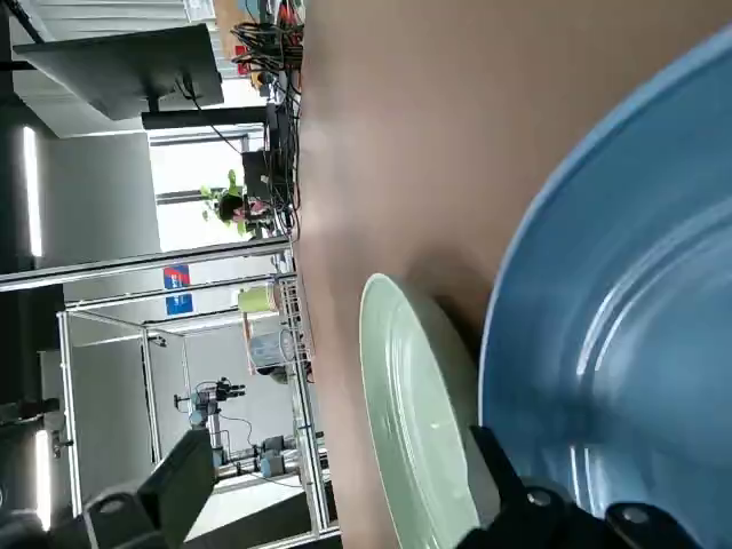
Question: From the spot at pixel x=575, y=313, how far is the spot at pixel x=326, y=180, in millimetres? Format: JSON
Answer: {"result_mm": 503}

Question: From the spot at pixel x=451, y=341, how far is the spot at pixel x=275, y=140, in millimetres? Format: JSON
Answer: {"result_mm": 974}

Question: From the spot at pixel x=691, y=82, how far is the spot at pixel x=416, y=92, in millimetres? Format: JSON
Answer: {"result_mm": 175}

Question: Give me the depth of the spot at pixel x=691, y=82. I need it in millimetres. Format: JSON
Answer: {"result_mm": 74}

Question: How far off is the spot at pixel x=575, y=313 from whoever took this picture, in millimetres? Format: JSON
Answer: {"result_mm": 121}

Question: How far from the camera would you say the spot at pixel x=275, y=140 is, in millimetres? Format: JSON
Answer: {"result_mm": 1061}

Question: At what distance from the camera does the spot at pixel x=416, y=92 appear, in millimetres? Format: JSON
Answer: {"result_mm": 234}

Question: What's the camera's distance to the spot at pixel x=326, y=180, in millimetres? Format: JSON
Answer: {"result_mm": 591}

